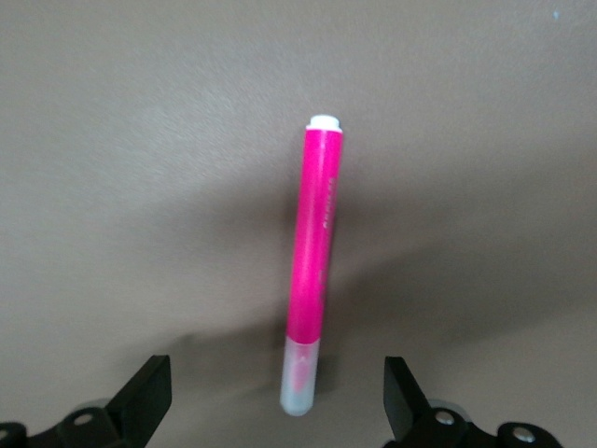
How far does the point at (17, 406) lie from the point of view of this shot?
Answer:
roughly 6.7 inches
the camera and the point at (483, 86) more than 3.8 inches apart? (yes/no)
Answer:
yes
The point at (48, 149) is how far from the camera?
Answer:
roughly 5.9 inches
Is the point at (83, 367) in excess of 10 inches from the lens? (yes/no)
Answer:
no
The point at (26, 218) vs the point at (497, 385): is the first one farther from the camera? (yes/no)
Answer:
no
